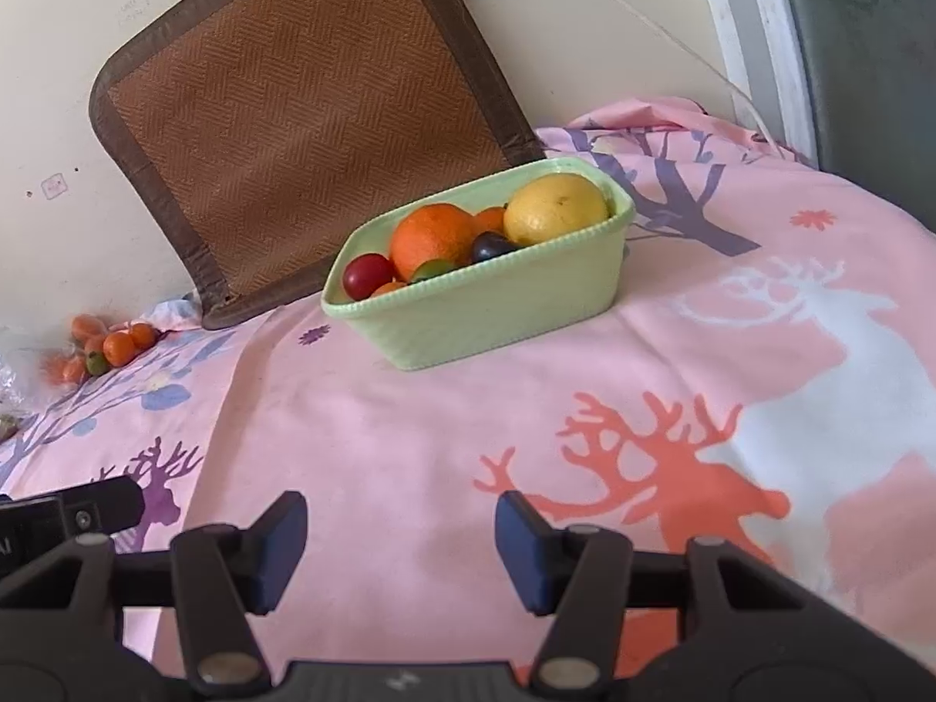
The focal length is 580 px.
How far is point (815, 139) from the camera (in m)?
0.410
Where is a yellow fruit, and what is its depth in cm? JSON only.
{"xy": [554, 205], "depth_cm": 28.6}
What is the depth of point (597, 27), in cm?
48.4
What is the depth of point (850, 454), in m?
0.156
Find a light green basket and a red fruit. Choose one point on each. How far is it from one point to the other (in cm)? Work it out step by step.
Light green basket: at (550, 285), depth ≈ 27.3 cm
Red fruit: at (370, 271), depth ≈ 32.4 cm
Gap across the image ≈ 9.1 cm
Depth gap = 32.4 − 27.3 = 5.1 cm
Distance = √(gap across the image² + depth gap²) = √(9.1² + 5.1²) = 10.4 cm
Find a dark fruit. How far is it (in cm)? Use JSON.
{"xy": [503, 247], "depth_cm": 28.6}
